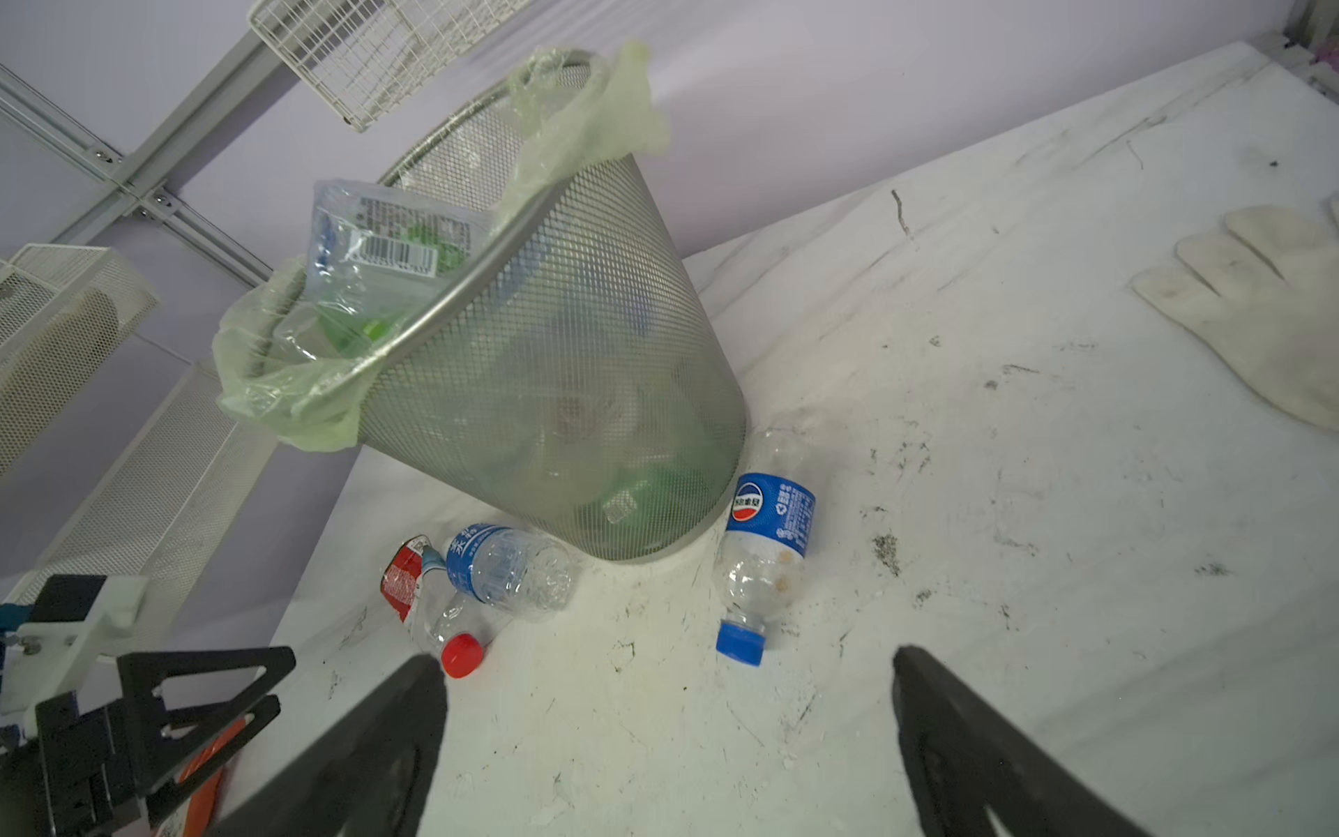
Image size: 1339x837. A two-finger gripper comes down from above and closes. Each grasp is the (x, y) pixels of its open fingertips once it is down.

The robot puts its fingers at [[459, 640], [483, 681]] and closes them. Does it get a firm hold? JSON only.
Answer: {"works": true}

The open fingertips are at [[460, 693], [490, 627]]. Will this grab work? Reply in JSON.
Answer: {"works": true}

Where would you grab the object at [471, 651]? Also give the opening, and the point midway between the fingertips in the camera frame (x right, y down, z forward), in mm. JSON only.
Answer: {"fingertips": [[450, 690], [493, 622]], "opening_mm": 63, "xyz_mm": [-177, 218, 436]}

